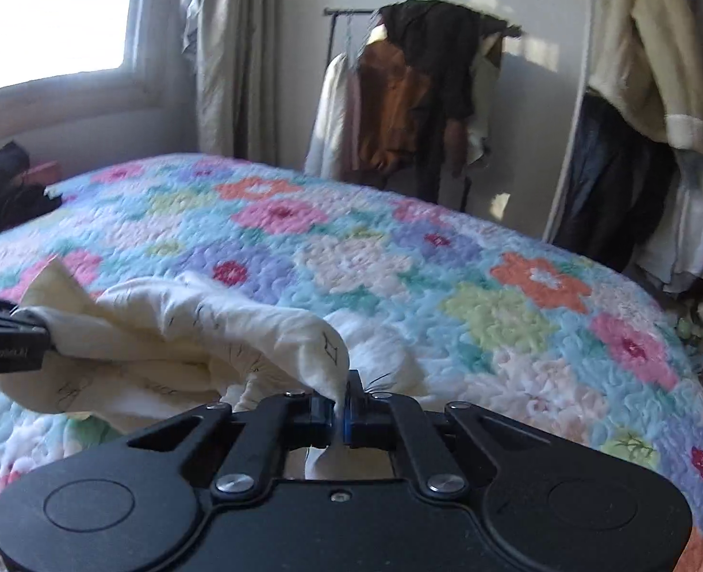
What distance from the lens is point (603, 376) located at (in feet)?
1.034

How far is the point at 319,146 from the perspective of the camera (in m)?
1.073

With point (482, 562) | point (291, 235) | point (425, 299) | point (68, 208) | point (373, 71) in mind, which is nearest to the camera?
point (482, 562)

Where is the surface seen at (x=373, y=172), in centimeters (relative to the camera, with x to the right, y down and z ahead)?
(7.1, -35.8, 109.0)

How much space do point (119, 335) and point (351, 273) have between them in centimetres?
32.8

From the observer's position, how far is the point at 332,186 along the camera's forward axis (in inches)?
31.27

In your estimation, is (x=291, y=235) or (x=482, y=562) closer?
(x=482, y=562)

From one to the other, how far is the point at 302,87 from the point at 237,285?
4.368 feet

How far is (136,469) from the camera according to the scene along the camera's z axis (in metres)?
0.052

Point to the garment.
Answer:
(190,336)

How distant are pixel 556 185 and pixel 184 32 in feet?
5.338

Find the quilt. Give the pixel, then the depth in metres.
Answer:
[439, 273], 0.489 metres

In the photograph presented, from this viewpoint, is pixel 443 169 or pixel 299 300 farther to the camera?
pixel 443 169

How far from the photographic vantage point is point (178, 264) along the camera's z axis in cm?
41.5

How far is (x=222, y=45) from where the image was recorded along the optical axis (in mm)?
1091

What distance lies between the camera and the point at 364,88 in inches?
38.64

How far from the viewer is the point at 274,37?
1.295m

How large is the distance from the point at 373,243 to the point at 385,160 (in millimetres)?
616

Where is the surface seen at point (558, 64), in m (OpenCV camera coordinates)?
(0.736, -0.789, 0.929)
